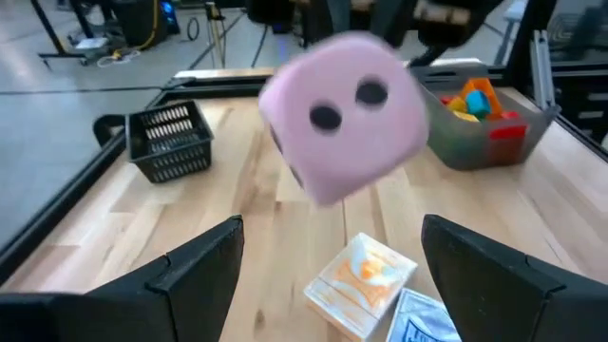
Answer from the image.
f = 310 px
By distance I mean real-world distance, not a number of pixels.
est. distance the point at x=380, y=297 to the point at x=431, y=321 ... 0.043 metres
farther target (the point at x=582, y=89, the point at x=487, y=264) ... the point at x=582, y=89
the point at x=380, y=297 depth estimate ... 0.265 metres
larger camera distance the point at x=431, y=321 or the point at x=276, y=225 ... the point at x=276, y=225
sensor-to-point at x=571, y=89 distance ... 0.613 metres
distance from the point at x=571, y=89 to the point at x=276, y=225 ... 0.662 metres
